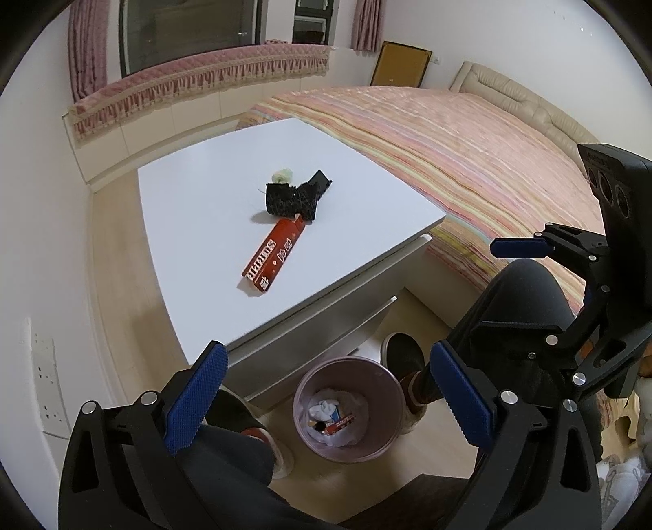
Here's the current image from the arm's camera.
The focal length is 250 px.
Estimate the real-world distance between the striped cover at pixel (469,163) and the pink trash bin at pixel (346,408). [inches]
30.1 inches.

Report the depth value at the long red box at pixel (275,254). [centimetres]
22.3 centimetres.

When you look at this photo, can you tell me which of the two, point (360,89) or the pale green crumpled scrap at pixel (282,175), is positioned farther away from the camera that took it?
Point (360,89).

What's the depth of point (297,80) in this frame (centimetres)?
147.3 centimetres.

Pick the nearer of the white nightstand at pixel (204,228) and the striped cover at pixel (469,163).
The white nightstand.

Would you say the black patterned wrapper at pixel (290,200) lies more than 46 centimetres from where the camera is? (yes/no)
No.

